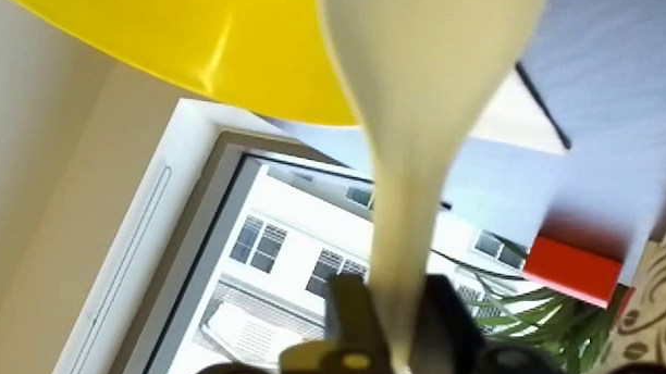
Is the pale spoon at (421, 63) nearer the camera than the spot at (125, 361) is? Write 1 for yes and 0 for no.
1

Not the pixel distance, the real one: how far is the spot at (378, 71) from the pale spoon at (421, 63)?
0.7 cm

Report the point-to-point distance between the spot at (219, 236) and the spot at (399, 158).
157.6 cm

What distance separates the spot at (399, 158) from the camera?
14.6 cm

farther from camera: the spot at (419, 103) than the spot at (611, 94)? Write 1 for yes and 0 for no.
0

